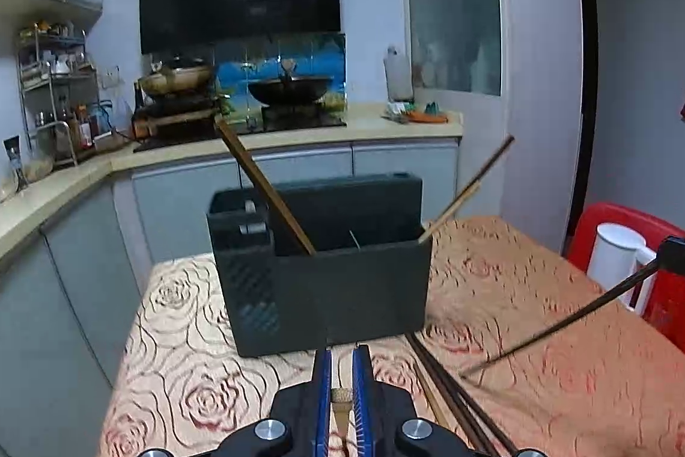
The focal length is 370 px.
**Question:** To keep the brown stick seen at <265, 188> from colliding with the lighter stick seen at <470, 188>, which sideways direction in the image should it not be moved, right or left?
**Answer:** Right.

**Question:** To close the gap between the brown stick seen at <265, 188> and the lighter stick seen at <470, 188> by moving only the brown stick seen at <265, 188>, which way should the arm slide it in the image, left or right?
**Answer:** Right.

